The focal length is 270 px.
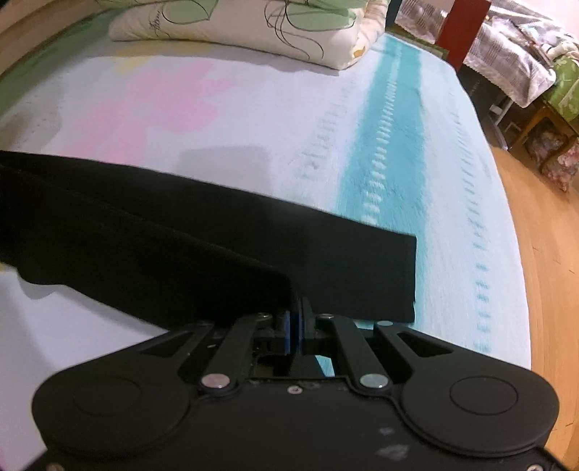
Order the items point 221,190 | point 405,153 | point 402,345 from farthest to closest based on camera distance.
point 405,153 > point 221,190 > point 402,345

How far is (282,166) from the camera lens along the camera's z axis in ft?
0.93

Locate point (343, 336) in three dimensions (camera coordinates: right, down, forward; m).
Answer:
(0.015, 0.029, 0.081)

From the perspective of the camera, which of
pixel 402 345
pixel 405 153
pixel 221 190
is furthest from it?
pixel 405 153

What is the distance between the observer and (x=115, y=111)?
30.4 cm

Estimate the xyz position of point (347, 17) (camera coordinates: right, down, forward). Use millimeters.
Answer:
(97, -421, 370)

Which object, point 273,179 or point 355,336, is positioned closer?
point 355,336

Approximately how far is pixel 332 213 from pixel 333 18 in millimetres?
386

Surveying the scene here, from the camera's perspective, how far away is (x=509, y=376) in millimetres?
47

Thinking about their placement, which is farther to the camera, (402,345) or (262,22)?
(262,22)

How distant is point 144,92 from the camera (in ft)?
1.08

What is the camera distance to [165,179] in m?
0.26

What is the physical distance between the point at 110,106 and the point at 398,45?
2.483 ft

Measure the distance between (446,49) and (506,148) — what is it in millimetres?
845

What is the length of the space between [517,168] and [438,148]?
48.56 inches

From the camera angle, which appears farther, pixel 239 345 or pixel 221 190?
pixel 221 190

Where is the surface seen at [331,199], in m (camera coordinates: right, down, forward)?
(0.037, -0.044, 0.272)

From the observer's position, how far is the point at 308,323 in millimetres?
100

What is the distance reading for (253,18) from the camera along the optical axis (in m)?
0.37

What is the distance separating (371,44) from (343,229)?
0.54 meters

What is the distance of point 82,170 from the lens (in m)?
0.24

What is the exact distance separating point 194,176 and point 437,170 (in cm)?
30.8

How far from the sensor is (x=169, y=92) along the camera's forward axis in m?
0.33
